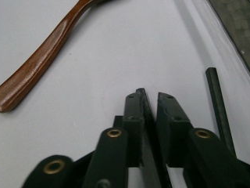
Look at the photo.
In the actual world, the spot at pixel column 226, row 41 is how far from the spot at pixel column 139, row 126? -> 5 inches
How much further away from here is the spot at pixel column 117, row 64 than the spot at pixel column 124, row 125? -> 2 inches
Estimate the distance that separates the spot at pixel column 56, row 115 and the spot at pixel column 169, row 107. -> 3 inches
